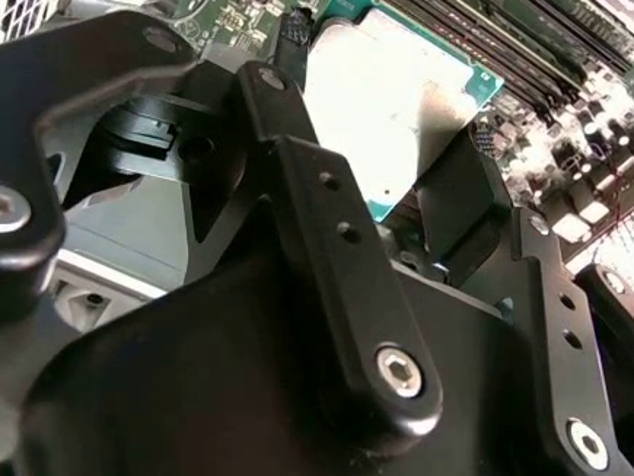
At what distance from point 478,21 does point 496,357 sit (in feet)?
0.928

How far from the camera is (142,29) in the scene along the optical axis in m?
0.106

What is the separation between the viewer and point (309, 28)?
13.6 cm

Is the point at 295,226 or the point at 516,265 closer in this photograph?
the point at 295,226

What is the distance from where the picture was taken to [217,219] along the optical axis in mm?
110

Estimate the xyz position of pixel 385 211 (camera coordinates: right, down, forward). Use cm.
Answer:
(2.0, -0.8, 16.8)

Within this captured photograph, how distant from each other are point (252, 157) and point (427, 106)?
0.061 metres

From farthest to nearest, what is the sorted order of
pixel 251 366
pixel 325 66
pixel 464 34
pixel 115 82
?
pixel 464 34, pixel 325 66, pixel 115 82, pixel 251 366

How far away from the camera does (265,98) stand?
0.358 feet

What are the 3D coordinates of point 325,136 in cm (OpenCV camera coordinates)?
(0.2, -2.7, 15.0)

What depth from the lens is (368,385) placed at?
65 millimetres

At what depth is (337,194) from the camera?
0.090 meters

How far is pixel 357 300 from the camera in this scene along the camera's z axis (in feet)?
0.243

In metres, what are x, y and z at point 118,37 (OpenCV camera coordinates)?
(-0.035, -0.035, 0.101)

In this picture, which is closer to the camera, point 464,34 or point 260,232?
point 260,232

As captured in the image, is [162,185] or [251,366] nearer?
[251,366]

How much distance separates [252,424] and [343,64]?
0.096 m

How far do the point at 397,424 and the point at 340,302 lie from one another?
1.6cm

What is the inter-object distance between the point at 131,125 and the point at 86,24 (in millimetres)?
19

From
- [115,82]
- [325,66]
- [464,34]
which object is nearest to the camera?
[115,82]

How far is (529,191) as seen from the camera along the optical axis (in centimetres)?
40.9

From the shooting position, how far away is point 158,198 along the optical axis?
1.094 feet

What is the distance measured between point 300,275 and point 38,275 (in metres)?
0.032
